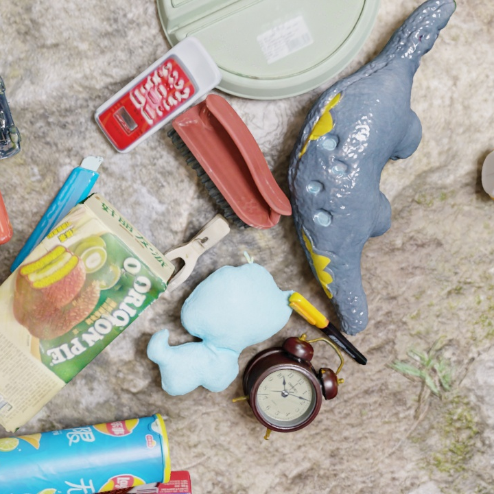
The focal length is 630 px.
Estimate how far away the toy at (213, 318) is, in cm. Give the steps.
Edges: (270, 274), (163, 389)
Real size ≈ 16.6 cm
Apparent size = √((270 − 163)² + (389 − 274)²) = 157 px
Distance from the camera = focal length × real size / apparent size = 630 × 16.6 / 157 = 66.6 cm
